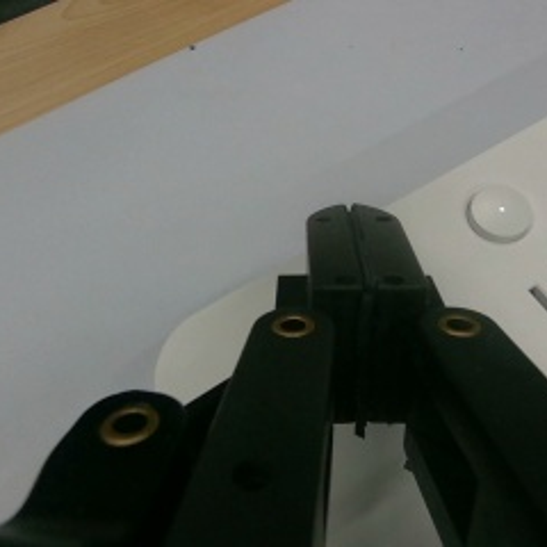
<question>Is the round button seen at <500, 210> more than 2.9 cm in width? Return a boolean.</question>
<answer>false</answer>
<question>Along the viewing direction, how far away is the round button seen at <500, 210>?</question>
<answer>4.5 in</answer>
